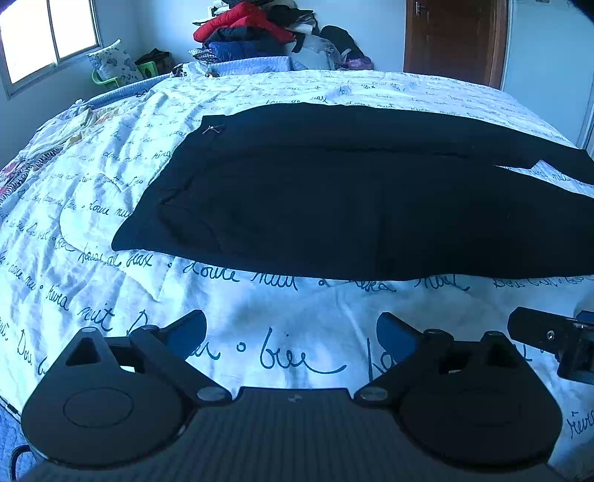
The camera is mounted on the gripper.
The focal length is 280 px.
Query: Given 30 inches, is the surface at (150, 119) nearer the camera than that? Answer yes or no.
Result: Yes
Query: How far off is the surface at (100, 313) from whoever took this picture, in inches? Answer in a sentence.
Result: Seen from the camera, the surface at (100, 313) lies at a depth of 7.3 inches.
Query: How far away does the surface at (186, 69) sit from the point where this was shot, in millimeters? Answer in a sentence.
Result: The z-distance from the camera to the surface at (186, 69) is 931 millimeters.
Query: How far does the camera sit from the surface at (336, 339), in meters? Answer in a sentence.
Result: The distance between the lens and the surface at (336, 339) is 0.163 meters.
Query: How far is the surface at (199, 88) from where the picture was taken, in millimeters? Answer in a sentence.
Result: The surface at (199, 88) is at a depth of 681 millimeters.
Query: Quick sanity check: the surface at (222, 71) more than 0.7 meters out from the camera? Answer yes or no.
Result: Yes
